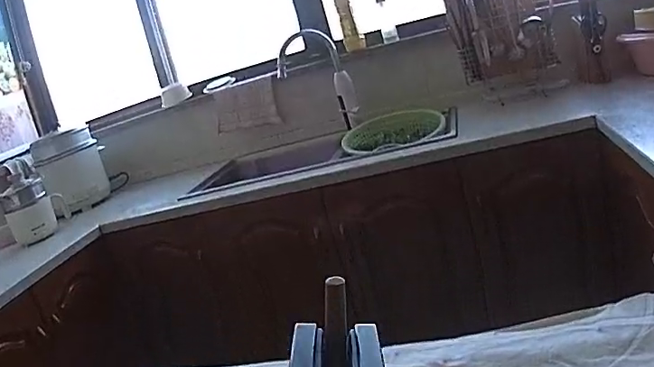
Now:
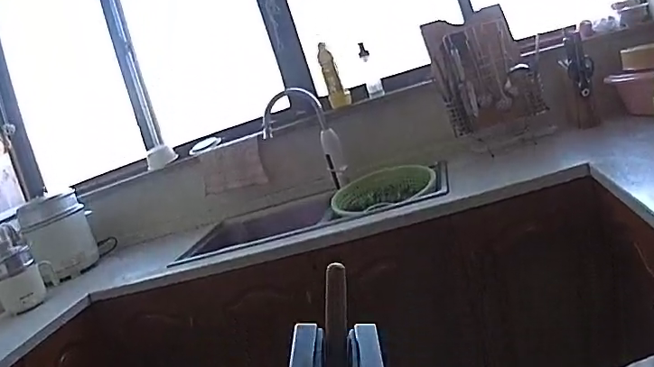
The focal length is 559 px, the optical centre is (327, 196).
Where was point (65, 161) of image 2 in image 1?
[79, 98]
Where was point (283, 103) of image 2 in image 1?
[298, 44]
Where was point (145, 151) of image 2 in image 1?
[160, 88]
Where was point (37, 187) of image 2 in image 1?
[51, 122]
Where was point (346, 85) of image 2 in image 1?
[361, 29]
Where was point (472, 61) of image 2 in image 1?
[487, 12]
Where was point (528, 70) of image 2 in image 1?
[541, 23]
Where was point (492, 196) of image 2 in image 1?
[500, 141]
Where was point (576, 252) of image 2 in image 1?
[580, 203]
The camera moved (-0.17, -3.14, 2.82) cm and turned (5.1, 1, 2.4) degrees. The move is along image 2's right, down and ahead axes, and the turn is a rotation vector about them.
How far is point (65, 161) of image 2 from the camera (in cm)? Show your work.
Same point in image 1: (79, 98)
Lens distortion: too large to triangulate
Depth by eye: about 229.4 cm
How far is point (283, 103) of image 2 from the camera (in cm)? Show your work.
Same point in image 1: (298, 44)
Lens distortion: small
Corrected for the turn = (298, 44) rotated by (-5.1, -1, -2.4) degrees = (284, 98)
Shift in y = 98 - 103 = -5 px, too small to triangulate
Depth by eye: about 204.3 cm
